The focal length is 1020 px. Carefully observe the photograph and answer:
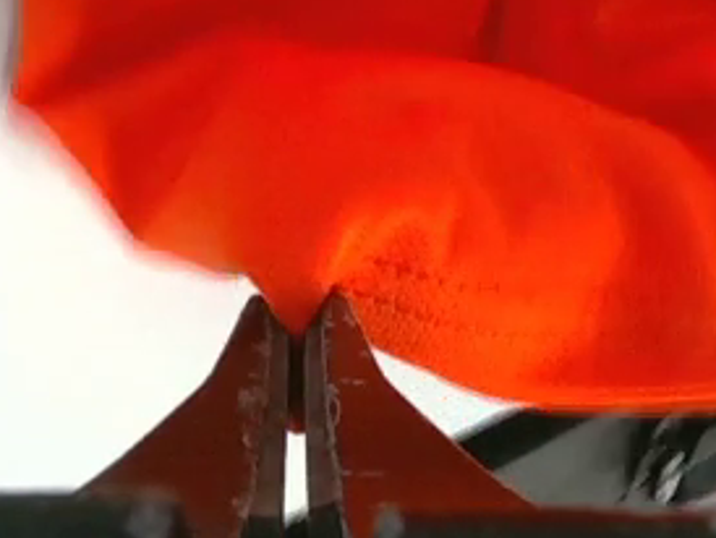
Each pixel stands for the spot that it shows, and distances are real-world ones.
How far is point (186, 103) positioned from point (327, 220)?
0.135ft

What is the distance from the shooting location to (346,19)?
0.668ft

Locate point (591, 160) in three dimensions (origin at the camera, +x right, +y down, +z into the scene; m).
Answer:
(0.040, -0.019, 0.177)

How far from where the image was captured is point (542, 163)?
0.17 m

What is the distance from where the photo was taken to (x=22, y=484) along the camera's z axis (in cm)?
25.1

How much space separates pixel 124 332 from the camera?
241 millimetres

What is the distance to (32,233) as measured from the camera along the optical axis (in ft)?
0.68

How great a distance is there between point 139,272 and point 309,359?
0.411ft

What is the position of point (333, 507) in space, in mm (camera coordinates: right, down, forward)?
(-2, 18, 77)

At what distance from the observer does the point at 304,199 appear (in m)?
0.15

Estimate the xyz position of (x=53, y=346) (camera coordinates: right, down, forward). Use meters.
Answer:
(-0.070, 0.017, 0.230)

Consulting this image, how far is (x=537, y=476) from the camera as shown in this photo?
1.464ft

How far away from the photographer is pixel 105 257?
224 millimetres

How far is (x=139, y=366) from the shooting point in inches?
9.94

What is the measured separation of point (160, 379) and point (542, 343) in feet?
0.42
